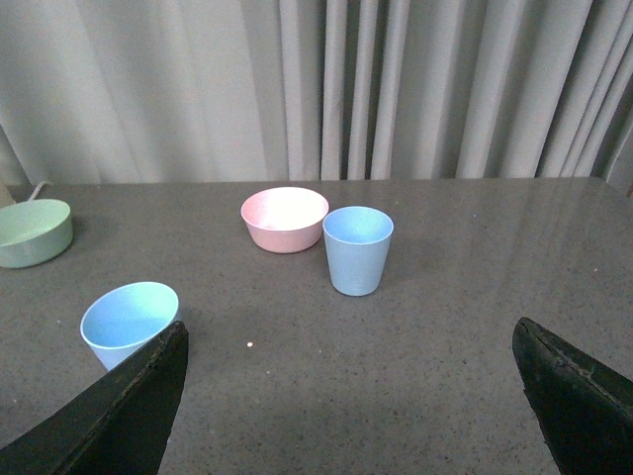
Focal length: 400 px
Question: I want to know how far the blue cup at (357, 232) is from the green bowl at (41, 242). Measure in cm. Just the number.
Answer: 40.8

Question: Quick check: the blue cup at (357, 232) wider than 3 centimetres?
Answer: yes

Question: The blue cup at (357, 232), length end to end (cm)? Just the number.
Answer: 10.4

